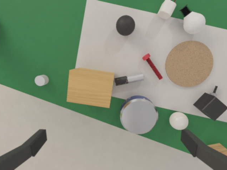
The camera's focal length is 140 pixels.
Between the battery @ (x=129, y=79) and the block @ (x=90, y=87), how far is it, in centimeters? Looks like 9.5 centimeters.
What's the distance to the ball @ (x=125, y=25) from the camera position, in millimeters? It's roughly 276 millimeters from the lens.
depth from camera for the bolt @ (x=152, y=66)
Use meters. The camera is 0.316 meters from the bolt @ (x=152, y=66).
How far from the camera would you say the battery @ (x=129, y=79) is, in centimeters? The camera is 31.7 centimeters from the battery @ (x=129, y=79).
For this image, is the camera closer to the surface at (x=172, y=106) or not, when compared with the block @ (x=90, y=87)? no
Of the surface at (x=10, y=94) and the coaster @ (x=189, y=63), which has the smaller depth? The coaster @ (x=189, y=63), I think.
